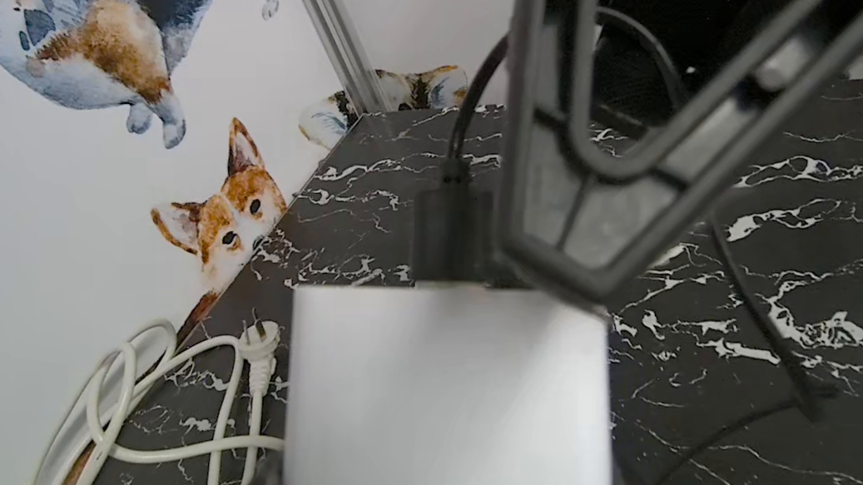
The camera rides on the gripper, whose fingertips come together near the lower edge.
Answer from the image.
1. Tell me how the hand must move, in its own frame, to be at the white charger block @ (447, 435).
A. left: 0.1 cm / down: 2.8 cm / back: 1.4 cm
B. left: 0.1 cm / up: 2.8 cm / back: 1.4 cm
B.
